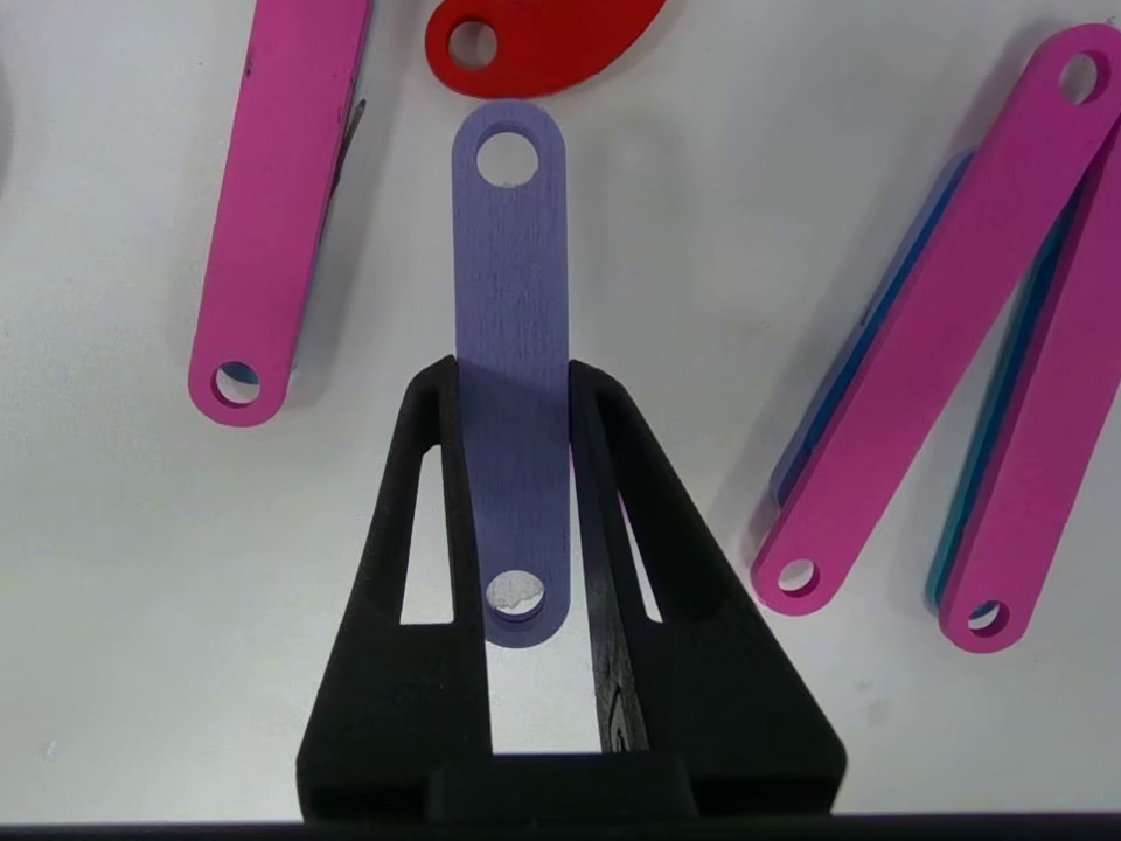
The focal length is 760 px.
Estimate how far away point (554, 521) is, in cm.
12.8
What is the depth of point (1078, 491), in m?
0.178
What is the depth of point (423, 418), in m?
0.114
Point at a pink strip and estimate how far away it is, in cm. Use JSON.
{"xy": [279, 210], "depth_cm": 14.6}
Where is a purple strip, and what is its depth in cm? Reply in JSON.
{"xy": [510, 269], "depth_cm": 12.0}
